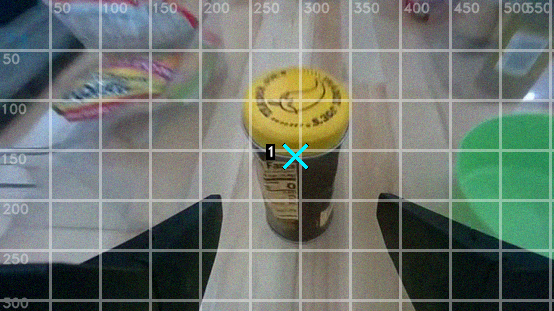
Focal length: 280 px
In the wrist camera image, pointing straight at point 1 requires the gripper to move up.
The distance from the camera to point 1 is 12 cm.
